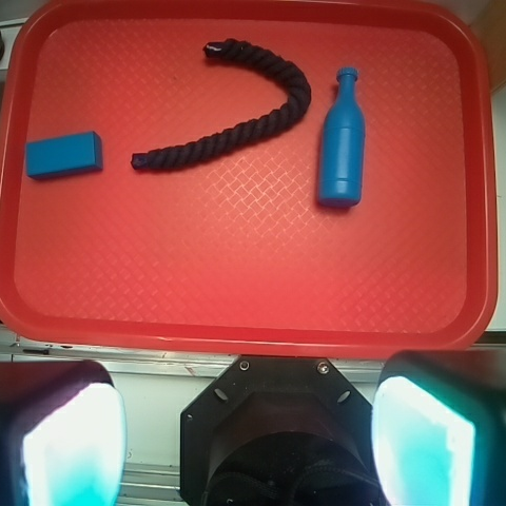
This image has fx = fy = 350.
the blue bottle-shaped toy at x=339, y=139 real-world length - 0.114 meters
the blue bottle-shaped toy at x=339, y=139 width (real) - 0.032 meters
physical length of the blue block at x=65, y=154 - 0.066 meters
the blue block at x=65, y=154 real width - 0.032 meters
